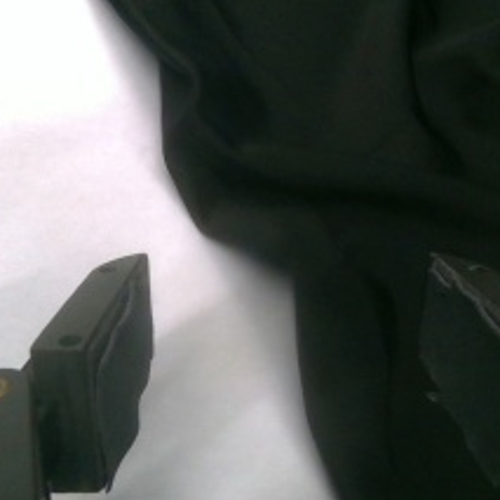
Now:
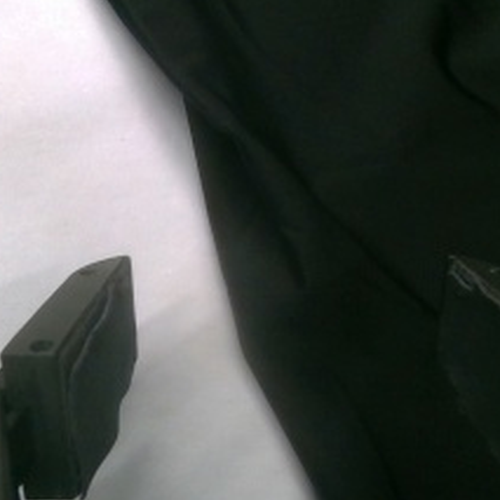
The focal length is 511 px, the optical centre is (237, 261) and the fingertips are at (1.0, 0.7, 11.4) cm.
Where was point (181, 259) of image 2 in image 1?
[161, 267]
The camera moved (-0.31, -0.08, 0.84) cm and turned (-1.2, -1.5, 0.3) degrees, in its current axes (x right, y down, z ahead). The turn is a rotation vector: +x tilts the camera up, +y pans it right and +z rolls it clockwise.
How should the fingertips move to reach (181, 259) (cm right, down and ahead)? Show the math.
Match in image 1: (161, 267)
Lens distortion: small
Corrected for the turn = (161, 267) rotated by (1.2, 1.5, -0.3) degrees = (175, 257)
Shift in x = 175 - 181 = -6 px, too small to triangulate
Depth: about 13.2 cm
Right of the camera = (x - centre x) * depth / focal length = (181 - 237) * 13.2 / 511 = -1.4 cm
Down from the camera = (y - centre y) * depth / focal length = (259 - 261) * 13.2 / 511 = -0.1 cm
Offset = (right, down, depth) - fingertips = (-1.4, -0.1, 13.2) - (1.0, 0.7, 11.4) = (-2.4, -0.8, 1.8) cm
Between the fingers? no
